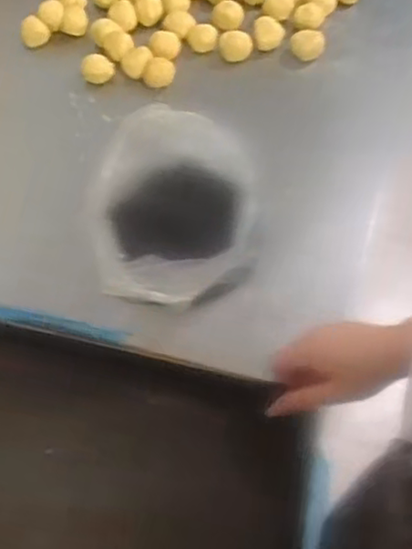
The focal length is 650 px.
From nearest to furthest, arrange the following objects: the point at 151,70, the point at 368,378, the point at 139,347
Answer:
the point at 368,378 < the point at 139,347 < the point at 151,70

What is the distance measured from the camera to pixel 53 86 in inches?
40.34

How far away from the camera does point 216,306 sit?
2.292 ft

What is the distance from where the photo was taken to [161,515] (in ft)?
1.94

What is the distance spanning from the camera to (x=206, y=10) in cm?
93.0

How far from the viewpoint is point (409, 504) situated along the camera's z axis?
0.33 meters

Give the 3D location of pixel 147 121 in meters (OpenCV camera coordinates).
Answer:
(-0.070, -0.178, 0.760)

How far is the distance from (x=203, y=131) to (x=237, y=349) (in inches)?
11.02

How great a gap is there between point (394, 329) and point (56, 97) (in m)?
0.69

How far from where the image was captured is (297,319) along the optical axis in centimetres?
71.0

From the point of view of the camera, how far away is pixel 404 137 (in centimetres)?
107.7

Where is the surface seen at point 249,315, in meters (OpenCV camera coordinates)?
(0.045, 0.045, 0.698)

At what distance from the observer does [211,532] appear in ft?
1.94

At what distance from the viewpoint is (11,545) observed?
568 mm

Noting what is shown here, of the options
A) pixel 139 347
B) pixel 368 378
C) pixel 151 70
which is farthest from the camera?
pixel 151 70

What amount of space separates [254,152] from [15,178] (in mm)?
452

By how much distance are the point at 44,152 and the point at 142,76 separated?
287mm

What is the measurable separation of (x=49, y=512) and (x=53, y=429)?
78mm

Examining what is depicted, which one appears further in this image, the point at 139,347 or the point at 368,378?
the point at 139,347

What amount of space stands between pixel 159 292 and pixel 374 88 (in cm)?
48.9

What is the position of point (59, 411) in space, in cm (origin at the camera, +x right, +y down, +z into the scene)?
(-14.5, 13.5, 62.7)

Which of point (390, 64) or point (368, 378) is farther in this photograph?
point (390, 64)

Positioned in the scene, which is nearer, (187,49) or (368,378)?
(368,378)
